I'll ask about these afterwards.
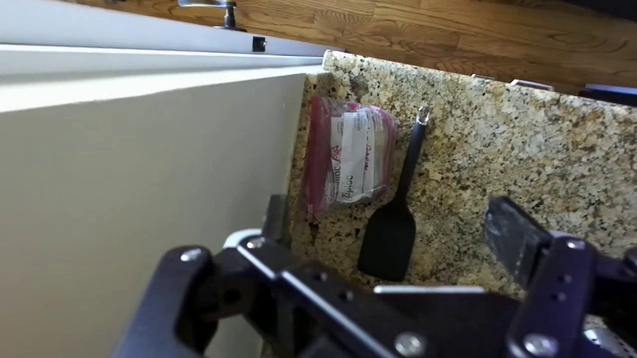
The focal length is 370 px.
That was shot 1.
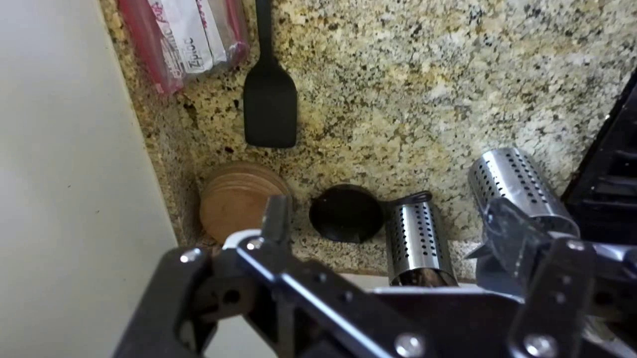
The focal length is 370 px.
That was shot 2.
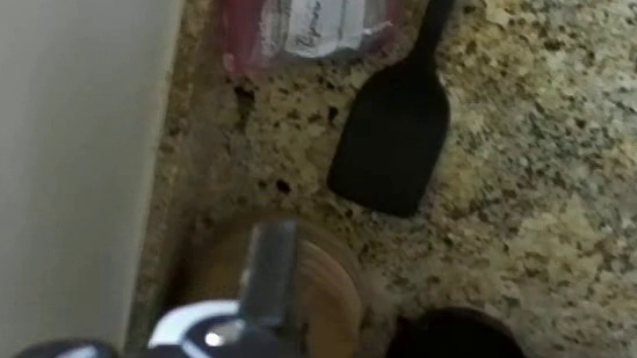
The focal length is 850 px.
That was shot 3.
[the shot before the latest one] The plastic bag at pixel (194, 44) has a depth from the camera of 56.1 cm.
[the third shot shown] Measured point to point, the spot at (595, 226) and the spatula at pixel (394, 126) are 22.1 cm apart.
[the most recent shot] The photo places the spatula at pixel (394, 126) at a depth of 82.9 cm.
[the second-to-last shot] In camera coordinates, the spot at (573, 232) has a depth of 51.9 cm.
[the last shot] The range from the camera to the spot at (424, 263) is 90.2 cm.
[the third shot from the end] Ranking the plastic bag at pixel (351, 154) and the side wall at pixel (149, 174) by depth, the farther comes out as the plastic bag.
